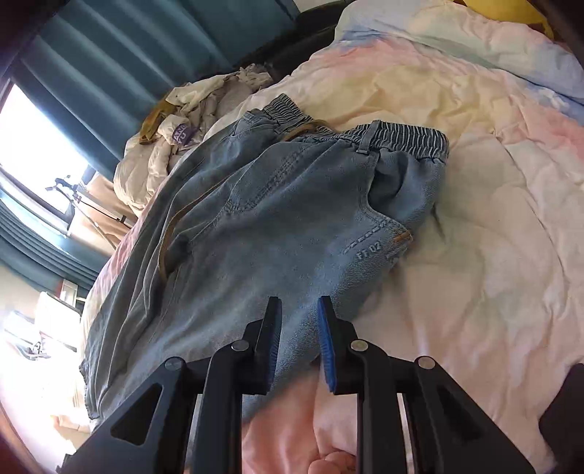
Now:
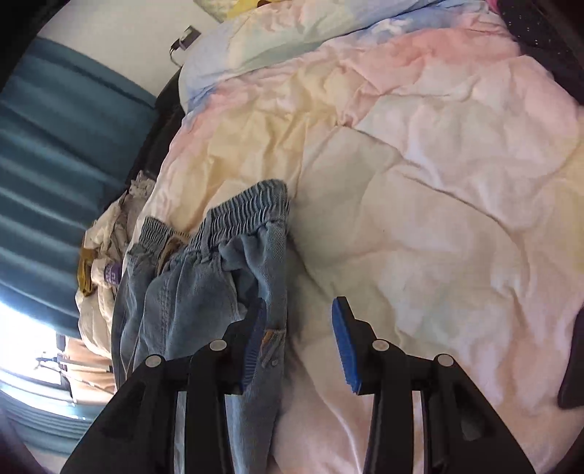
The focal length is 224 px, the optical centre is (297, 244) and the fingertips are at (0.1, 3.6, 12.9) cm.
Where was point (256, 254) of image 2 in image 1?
[419, 173]
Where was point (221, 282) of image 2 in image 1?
[365, 177]
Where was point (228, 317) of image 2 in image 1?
[355, 206]
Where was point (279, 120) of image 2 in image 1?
[449, 99]
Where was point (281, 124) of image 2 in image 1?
[450, 103]
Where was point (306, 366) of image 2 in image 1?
[405, 279]
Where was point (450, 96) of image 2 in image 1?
[570, 175]
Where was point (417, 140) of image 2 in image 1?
[541, 184]
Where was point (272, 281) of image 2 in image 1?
[427, 197]
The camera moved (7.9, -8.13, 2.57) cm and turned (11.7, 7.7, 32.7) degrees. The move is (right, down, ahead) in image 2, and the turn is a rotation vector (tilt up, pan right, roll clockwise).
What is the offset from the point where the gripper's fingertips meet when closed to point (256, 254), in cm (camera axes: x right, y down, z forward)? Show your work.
In image 1: (419, 173)
Lens distortion: too large to triangulate
Depth ≈ 18.1 cm
Right of the camera = (x - centre x) * depth / focal length = (256 - 297) * 18.1 / 224 = -3.3 cm
Down from the camera = (y - centre y) * depth / focal length = (254 - 244) * 18.1 / 224 = 0.8 cm
From the fingertips = (right, down, depth) - fingertips = (-3.3, 0.8, 18.1) - (0.1, 3.6, 12.9) = (-3.4, -2.8, 5.2) cm
Would the fingertips close on that exact spot? no
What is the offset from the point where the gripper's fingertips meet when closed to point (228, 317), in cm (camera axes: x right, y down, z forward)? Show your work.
In image 1: (355, 206)
Lens distortion: too large to triangulate
Depth ≈ 19.9 cm
Right of the camera ≈ -6.6 cm
Down from the camera ≈ 6.9 cm
From the fingertips = (right, down, depth) - fingertips = (-6.6, 6.9, 19.9) - (0.1, 3.6, 12.9) = (-6.7, 3.3, 7.0) cm
Would the fingertips close on that exact spot? no
